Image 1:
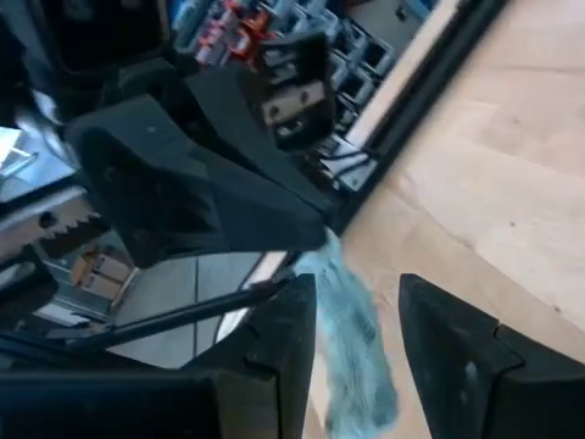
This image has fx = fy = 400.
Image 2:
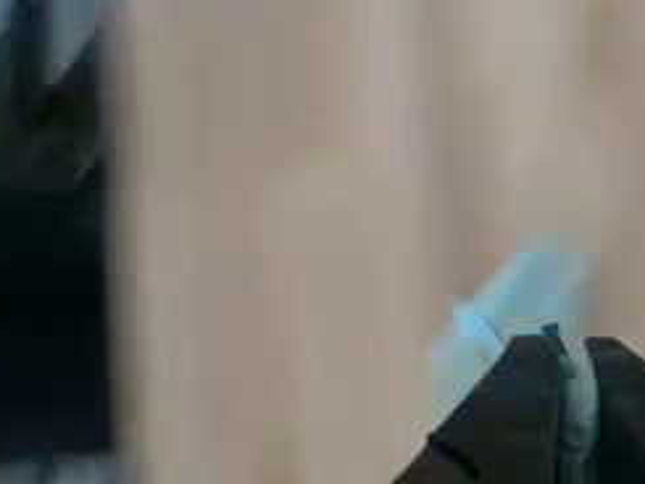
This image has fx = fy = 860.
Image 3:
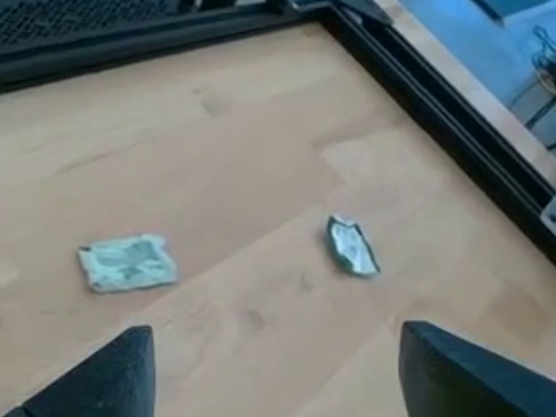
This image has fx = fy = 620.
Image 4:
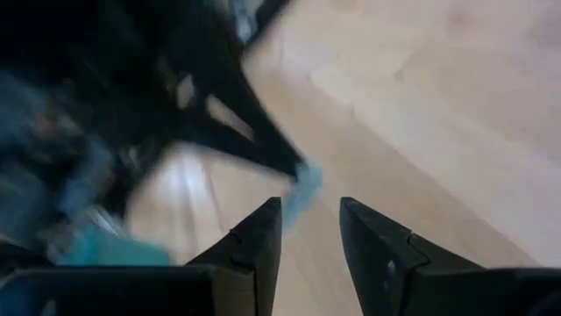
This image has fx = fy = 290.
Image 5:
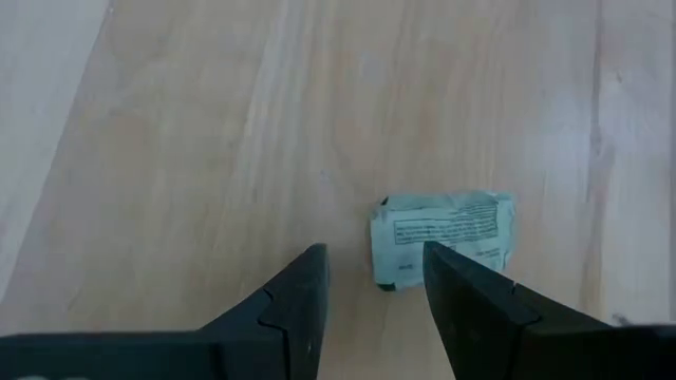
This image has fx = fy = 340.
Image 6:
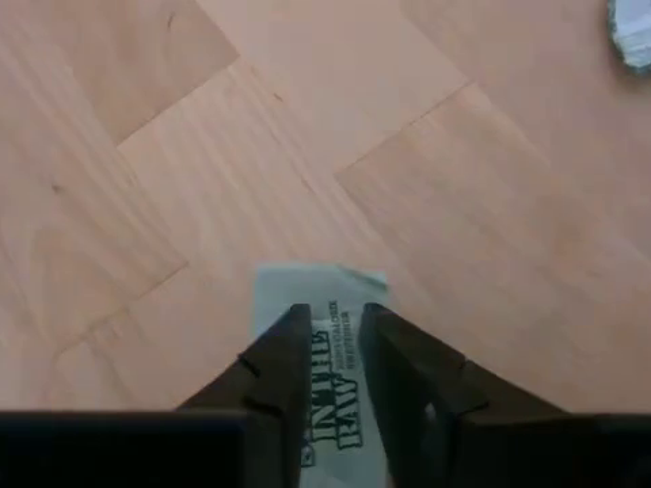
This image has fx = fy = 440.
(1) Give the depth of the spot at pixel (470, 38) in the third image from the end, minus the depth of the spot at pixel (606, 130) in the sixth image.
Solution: 5.3 in
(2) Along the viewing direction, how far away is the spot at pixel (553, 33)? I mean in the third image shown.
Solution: around 152.4 in
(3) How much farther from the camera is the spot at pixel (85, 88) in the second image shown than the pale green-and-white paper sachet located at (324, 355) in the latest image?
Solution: 11.0 in
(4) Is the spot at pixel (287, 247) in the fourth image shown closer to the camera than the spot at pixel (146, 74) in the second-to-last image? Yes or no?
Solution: no
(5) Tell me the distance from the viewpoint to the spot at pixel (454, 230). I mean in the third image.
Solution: around 20.9 in
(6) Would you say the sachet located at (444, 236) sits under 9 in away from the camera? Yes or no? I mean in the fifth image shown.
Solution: yes
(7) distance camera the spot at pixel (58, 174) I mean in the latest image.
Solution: around 3.7 in
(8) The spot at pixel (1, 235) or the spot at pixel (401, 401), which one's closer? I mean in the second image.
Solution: the spot at pixel (401, 401)
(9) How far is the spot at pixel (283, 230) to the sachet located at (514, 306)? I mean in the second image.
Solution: around 3.8 in
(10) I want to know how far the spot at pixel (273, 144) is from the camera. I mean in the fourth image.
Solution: around 4.9 in
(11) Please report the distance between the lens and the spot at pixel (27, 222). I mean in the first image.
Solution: around 5.3 in
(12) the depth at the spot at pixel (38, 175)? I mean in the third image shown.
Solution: around 13.5 in
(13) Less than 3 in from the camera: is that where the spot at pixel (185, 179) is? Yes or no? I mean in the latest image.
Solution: no
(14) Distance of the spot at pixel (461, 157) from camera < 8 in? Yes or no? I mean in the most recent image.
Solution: yes
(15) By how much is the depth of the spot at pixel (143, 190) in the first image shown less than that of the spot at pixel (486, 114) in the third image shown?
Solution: 21.9 in
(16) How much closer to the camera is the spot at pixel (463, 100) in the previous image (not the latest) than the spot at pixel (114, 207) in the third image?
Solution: 9.0 in
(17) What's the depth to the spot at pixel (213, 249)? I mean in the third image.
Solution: around 14.9 in
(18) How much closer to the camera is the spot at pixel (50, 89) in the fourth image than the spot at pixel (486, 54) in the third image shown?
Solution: 124.7 in
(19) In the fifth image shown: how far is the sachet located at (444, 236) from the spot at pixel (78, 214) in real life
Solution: around 4.2 in
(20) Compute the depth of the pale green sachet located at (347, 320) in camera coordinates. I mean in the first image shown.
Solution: around 4.0 in
